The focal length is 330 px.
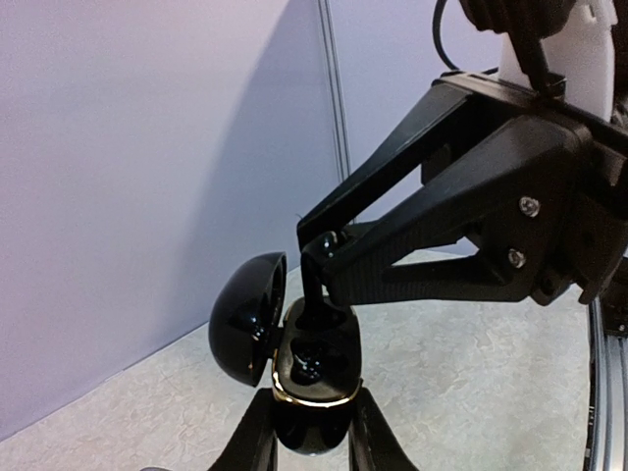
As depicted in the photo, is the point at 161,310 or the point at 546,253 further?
the point at 161,310

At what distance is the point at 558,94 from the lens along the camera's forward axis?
8.9 cm

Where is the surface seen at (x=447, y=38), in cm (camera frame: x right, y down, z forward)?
(34.5, -48.6, 69.9)

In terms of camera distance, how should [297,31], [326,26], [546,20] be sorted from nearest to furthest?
1. [546,20]
2. [297,31]
3. [326,26]

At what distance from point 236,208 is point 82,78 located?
1.404ft

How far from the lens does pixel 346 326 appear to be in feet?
0.310

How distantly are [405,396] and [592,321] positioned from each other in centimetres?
39.1

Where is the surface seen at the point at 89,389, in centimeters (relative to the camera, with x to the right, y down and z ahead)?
(-41.2, 29.4, 48.0)

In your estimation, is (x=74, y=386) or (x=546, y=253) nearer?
(x=546, y=253)

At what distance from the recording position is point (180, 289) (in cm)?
63.9

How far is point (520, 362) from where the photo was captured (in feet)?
1.385

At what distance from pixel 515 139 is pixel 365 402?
8.3 cm

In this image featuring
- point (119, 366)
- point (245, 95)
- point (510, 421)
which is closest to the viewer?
point (510, 421)

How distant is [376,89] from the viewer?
2.880 ft

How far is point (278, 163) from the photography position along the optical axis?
32.35 inches

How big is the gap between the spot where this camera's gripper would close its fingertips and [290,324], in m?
0.027

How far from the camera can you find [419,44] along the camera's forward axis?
747 mm

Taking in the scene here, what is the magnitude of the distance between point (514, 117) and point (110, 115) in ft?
1.970

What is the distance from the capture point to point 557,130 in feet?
0.237

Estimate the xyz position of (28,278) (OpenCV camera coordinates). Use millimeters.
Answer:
(-458, 76, 405)

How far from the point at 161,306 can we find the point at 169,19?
57.9 centimetres

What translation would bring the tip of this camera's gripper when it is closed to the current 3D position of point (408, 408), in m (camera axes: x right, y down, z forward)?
(0.132, 0.188, 0.304)

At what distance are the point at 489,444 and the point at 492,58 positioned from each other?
0.784 m

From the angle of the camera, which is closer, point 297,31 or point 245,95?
point 245,95

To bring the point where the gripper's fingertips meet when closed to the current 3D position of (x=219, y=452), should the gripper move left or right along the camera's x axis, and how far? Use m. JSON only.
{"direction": "left", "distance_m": 0.120}

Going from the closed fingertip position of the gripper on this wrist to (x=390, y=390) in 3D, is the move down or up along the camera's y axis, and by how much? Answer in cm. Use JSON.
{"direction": "down", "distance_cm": 17.6}

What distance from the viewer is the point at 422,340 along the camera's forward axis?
0.530 metres
